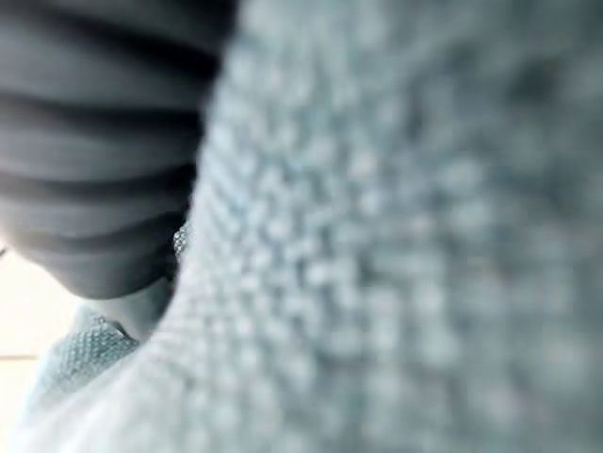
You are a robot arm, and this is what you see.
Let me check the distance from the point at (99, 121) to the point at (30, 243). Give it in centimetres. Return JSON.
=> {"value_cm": 5.1}
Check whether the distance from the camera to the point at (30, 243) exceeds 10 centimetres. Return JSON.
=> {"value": false}
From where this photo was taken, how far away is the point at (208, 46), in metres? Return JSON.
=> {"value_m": 0.040}
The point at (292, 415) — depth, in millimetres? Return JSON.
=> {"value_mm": 45}
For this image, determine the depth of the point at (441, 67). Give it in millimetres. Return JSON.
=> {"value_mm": 43}
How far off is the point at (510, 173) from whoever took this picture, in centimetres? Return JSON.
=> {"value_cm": 4.3}
